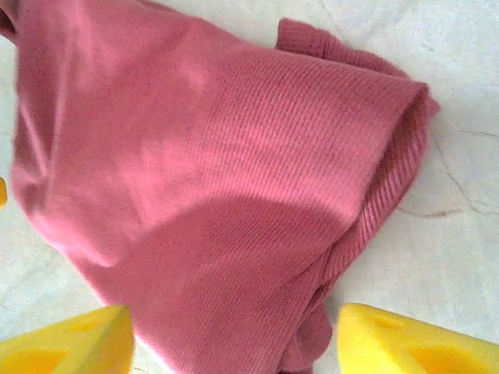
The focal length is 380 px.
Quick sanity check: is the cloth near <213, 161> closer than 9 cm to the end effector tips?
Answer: yep
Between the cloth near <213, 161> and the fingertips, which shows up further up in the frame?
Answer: the cloth near <213, 161>
